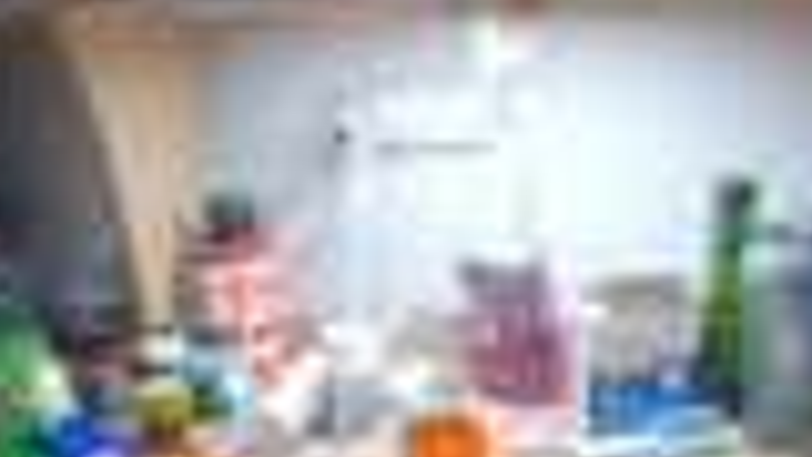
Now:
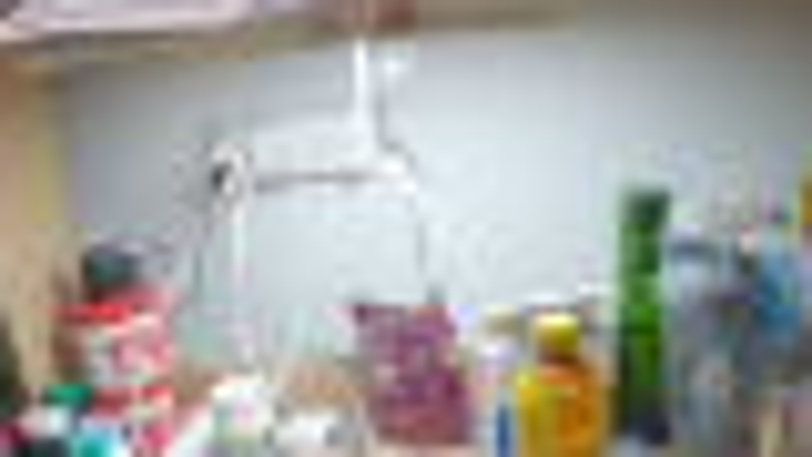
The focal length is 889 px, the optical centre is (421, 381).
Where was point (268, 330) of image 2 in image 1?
[379, 285]
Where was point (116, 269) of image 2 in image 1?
[240, 216]
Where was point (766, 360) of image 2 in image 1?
out of view
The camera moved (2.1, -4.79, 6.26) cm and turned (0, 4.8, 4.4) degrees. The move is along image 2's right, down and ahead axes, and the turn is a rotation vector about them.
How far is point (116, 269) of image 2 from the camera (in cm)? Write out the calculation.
Same point in image 1: (240, 216)
Lens distortion: too large to triangulate
Depth by eye ≈ 85.7 cm
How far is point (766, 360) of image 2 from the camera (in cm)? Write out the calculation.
Same point in image 1: out of view, so can't triangulate
Depth by eye ≈ 76.1 cm
